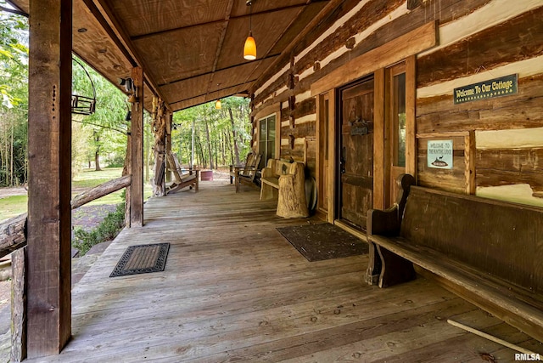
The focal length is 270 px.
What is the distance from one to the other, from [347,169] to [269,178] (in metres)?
2.47

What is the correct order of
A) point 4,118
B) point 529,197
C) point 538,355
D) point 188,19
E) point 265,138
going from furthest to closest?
point 4,118, point 265,138, point 188,19, point 529,197, point 538,355

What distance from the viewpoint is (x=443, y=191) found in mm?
2121

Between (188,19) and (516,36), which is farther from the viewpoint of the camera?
(188,19)

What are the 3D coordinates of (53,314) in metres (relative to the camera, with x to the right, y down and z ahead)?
(-1.19, 0.72, 1.49)

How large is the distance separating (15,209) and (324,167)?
8.93 m

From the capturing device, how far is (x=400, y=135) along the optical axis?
9.21ft

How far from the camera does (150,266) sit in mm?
2594

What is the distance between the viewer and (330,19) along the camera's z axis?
3943 mm

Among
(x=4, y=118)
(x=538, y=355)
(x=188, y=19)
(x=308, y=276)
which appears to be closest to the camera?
(x=538, y=355)

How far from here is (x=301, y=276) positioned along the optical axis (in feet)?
7.80

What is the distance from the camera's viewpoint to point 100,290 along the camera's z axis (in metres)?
2.15

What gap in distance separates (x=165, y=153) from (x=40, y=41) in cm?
536

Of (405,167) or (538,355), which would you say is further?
(405,167)

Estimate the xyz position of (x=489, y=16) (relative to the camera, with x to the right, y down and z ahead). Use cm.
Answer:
(146, -110, 183)

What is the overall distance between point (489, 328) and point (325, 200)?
2.83 m

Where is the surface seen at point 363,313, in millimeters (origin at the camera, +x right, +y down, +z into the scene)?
(618, 882, 1834)

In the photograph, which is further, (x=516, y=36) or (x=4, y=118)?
(x=4, y=118)

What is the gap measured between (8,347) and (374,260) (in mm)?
2467

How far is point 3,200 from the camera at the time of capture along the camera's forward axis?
29.6 feet

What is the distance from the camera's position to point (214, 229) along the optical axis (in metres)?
3.80

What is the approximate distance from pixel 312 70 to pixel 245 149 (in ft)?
31.3

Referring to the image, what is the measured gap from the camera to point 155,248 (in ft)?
10.1
